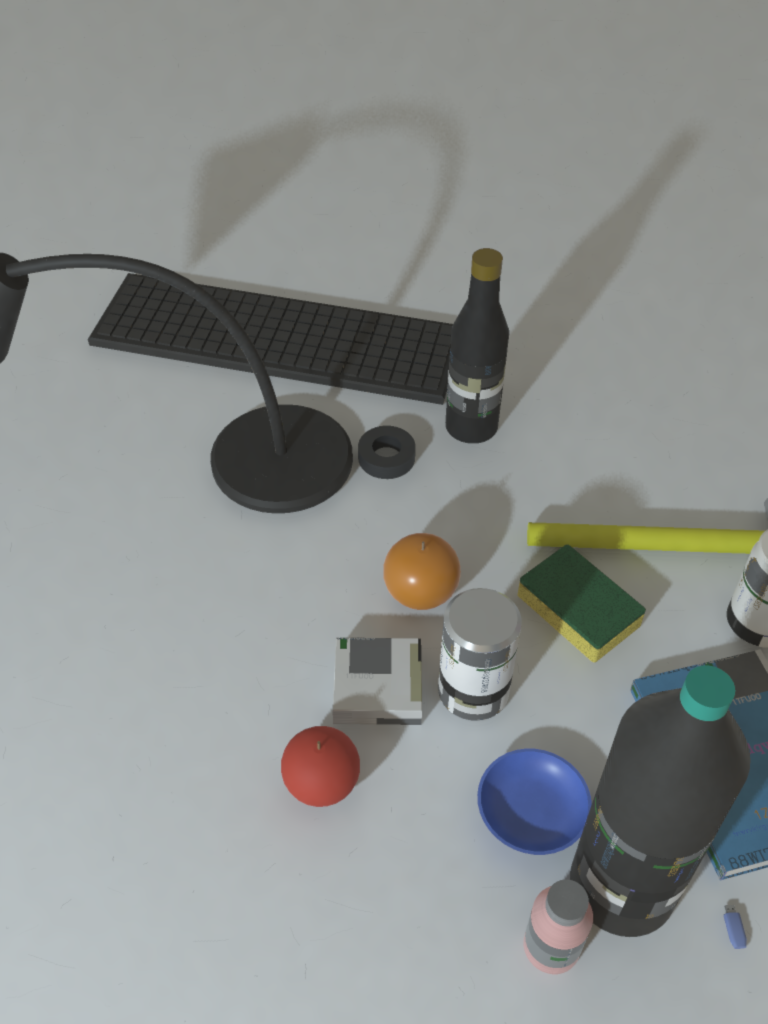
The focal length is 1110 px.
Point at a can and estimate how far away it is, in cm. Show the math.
Position in the image: (478, 653)
Edges: (441, 648), (514, 660)
Size in pixels = sqrt((514 - 441)**2 + (660 - 648)**2) = 74 px
Actual size ~ 6.3 cm
Distance = focal length * actual size / size in pixels = 1110 * 6.3 / 74 = 94.5 cm
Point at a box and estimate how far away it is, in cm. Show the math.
Position in the image: (377, 681)
Edges: (334, 680), (421, 681)
Size in pixels = sqrt((421 - 334)**2 + (681 - 680)**2) = 87 px
Actual size ~ 7.9 cm
Distance = focal length * actual size / size in pixels = 1110 * 7.9 / 87 = 100.8 cm
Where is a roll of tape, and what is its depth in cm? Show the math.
Position in the image: (382, 463)
Edges: (358, 452), (414, 452)
Size in pixels = 414 - 358 = 56 px
Actual size ~ 6.1 cm
Distance = focal length * actual size / size in pixels = 1110 * 6.1 / 56 = 120.9 cm
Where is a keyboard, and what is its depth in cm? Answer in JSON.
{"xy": [282, 338], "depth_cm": 132.3}
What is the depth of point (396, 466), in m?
1.189
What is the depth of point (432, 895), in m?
0.909
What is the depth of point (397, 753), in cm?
99.1
